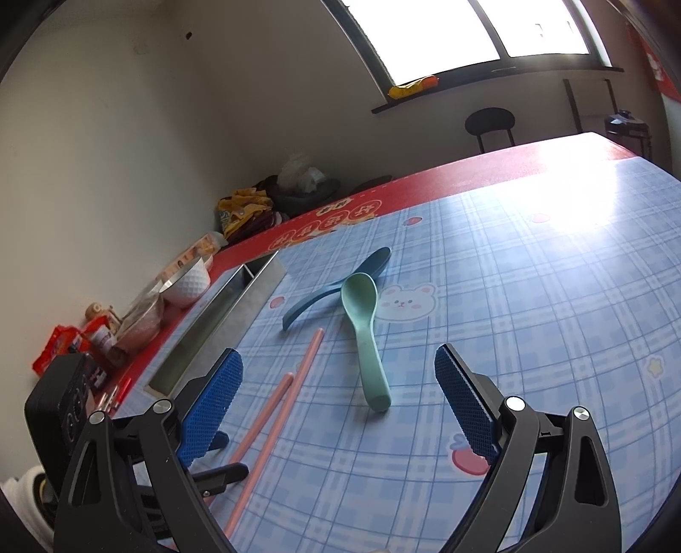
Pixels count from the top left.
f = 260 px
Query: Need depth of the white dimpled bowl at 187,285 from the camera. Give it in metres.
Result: 0.542
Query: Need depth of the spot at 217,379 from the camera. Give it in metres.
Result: 0.087
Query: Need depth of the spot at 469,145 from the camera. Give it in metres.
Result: 1.002
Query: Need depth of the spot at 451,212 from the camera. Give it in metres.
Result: 0.326
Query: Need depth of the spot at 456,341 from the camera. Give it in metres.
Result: 0.172
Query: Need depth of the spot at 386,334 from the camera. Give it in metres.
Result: 0.213
